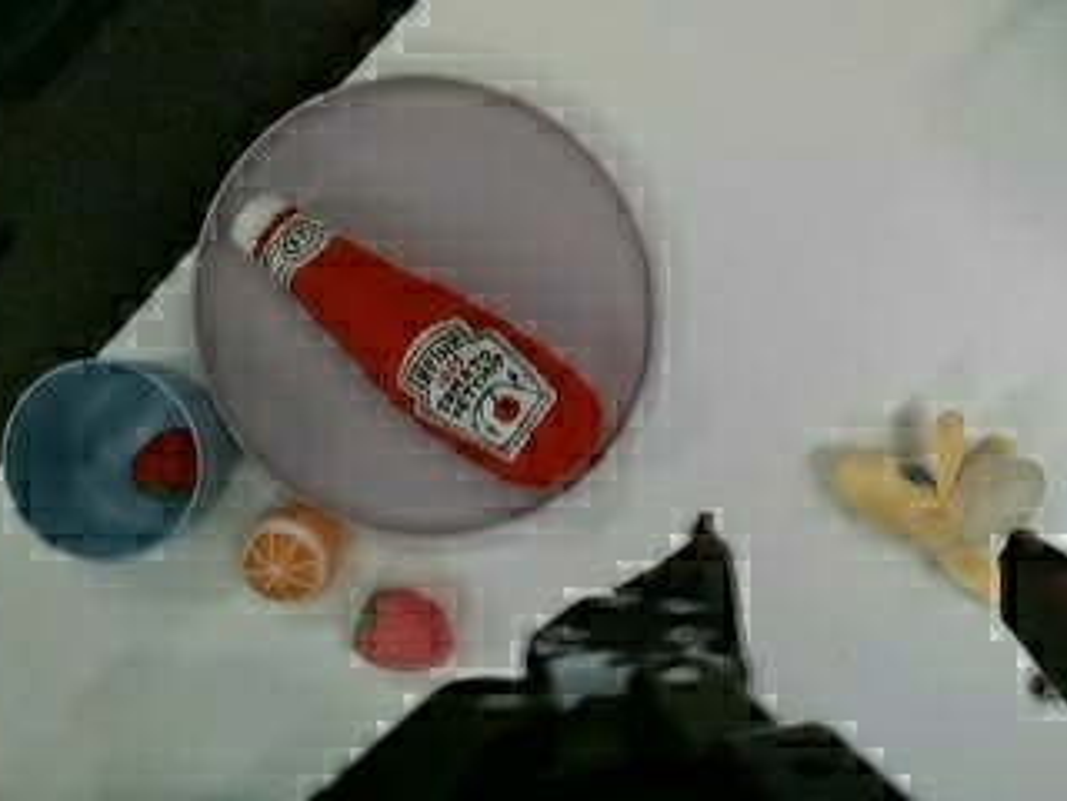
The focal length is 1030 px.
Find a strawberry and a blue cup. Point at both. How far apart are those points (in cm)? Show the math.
Strawberry: at (401, 629), depth ≈ 55.7 cm
Blue cup: at (101, 458), depth ≈ 57.7 cm
Offset in the image plane ≈ 19.5 cm
Depth offset = 57.7 - 55.7 = 2.0 cm
Distance = √(offset in the image plane² + depth offset²) = √(19.5² + 2.0²) = 19.6 cm
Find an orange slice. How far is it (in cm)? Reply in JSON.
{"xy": [291, 555], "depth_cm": 55.3}
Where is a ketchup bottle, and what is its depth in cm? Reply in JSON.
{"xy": [425, 362], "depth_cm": 52.8}
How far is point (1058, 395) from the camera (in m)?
0.601
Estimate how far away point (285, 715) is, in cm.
59.3
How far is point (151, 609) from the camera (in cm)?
59.3
